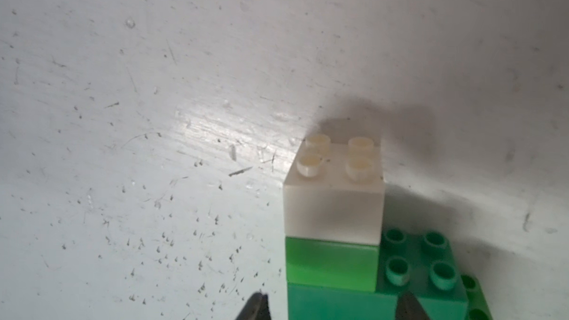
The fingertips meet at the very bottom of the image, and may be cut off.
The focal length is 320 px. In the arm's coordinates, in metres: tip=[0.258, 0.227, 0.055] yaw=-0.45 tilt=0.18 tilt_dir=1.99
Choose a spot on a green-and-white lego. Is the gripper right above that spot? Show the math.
Green-and-white lego: pixel (331, 265)
Spot straight below the gripper: (339, 272)
Gap right in the picture ≈ -0.004 m
Gap up in the picture ≈ 0.003 m
Picture right, in the arm's axes = (cos(yaw), sin(yaw)) = (cos(-0.45), sin(-0.45)) = (0.900, -0.435)
Picture up, in the arm's axes = (-sin(yaw), cos(yaw)) = (0.435, 0.900)
Move = gap right × picture right + gap up × picture up = -0.004 × (0.900, -0.435) + 0.003 × (0.435, 0.900) = (-0.002, 0.004) m
Target = tip + move = (0.258, 0.227) + (-0.002, 0.004) = (0.256, 0.231) m
Distance to move = √((-0.002)² + 0.004²) = 0.004 m
Lined up (within 0.02 m)? 0.004 < 0.02, so yes
